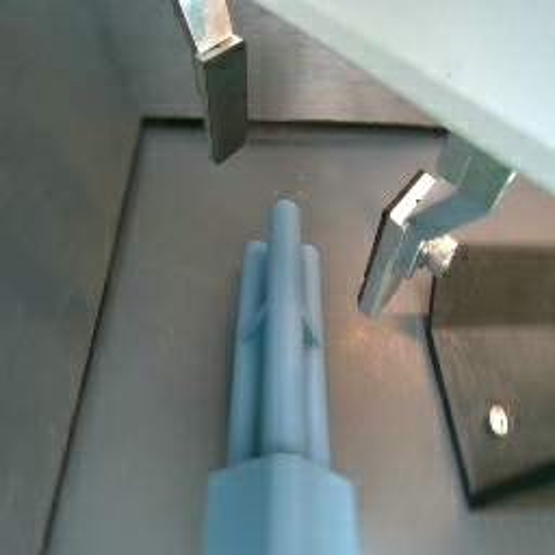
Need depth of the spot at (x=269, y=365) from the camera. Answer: 6.0 inches.
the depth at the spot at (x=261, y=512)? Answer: 4.7 inches.
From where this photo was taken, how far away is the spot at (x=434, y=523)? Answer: 6.7 inches.
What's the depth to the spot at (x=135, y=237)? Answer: 9.3 inches.
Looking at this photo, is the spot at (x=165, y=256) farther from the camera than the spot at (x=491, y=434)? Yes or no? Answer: Yes.
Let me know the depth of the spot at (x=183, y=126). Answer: 11.4 inches.
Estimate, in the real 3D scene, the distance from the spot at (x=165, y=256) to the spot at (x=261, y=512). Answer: 5.9 inches.
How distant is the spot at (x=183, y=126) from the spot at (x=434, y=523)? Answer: 10.8 inches.
